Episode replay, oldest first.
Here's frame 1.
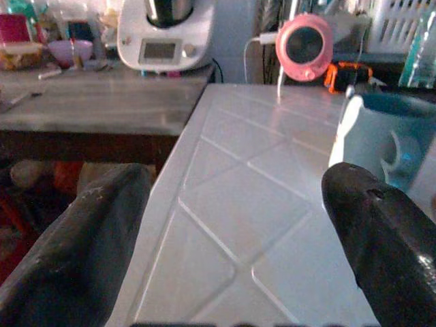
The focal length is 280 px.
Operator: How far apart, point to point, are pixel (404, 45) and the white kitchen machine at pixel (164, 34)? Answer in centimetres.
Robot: 60.9
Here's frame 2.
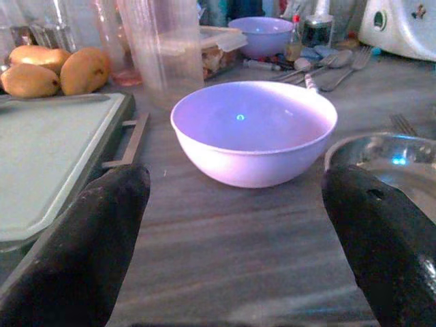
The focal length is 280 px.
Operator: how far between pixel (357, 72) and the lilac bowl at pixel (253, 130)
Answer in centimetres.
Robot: 30.2
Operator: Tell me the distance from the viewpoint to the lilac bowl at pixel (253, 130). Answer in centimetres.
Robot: 28.3
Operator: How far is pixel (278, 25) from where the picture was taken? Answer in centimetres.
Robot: 57.7
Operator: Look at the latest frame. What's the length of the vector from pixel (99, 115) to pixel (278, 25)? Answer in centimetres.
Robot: 42.8
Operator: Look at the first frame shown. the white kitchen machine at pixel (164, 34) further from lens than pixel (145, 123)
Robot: Yes
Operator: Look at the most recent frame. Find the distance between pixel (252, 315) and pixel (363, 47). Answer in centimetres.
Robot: 61.8
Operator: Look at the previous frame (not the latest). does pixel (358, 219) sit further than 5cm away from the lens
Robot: Yes
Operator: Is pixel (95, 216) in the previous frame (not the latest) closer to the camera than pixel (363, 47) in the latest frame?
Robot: Yes
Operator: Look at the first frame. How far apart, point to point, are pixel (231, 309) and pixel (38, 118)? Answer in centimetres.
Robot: 47.3
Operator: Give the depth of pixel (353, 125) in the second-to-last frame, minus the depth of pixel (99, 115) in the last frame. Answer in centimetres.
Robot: -11.2
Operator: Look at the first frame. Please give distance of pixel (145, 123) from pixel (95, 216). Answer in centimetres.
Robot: 40.3
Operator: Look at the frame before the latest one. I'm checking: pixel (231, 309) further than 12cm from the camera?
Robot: Yes
